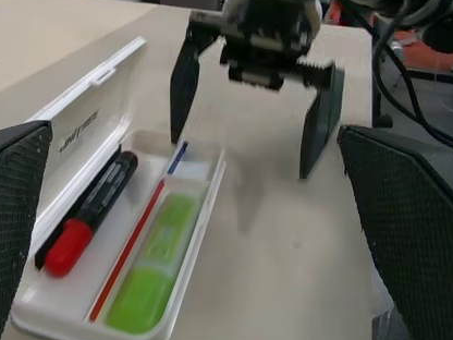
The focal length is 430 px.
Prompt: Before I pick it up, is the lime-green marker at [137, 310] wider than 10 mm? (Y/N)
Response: Y

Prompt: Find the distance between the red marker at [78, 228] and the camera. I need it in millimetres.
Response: 263 mm

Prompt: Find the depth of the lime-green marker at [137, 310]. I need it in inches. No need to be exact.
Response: 9 in

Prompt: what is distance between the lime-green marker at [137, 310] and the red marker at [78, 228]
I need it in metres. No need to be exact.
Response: 0.06 m

